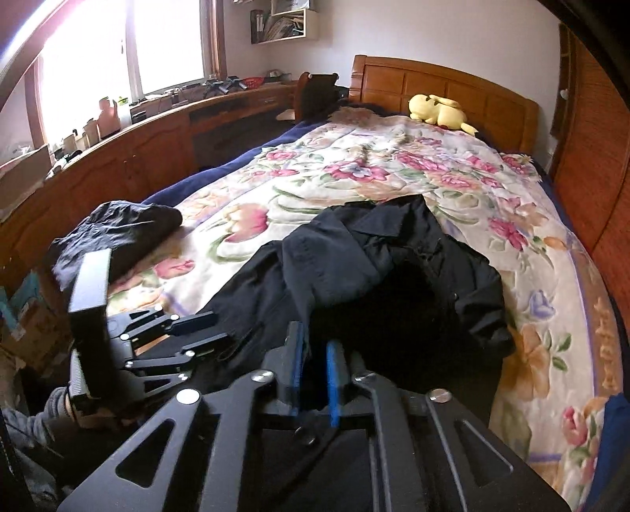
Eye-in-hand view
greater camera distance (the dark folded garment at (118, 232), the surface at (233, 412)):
The dark folded garment at (118, 232)
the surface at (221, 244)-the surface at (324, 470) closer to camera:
The surface at (324, 470)
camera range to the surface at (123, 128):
87.8 centimetres
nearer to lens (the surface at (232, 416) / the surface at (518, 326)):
The surface at (232, 416)
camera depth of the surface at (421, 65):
119.5 centimetres
